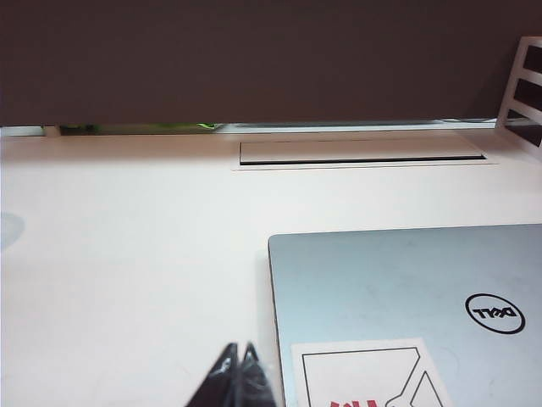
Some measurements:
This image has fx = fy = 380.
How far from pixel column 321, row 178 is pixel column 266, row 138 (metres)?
0.170 m

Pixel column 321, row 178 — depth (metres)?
0.526 m

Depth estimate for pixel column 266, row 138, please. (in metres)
0.655 m

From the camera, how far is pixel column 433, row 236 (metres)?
0.370 m

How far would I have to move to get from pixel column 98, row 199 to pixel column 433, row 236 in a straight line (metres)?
0.380 m

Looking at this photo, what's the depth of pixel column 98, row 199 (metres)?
0.466 m

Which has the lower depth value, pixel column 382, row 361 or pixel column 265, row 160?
Pixel column 382, row 361

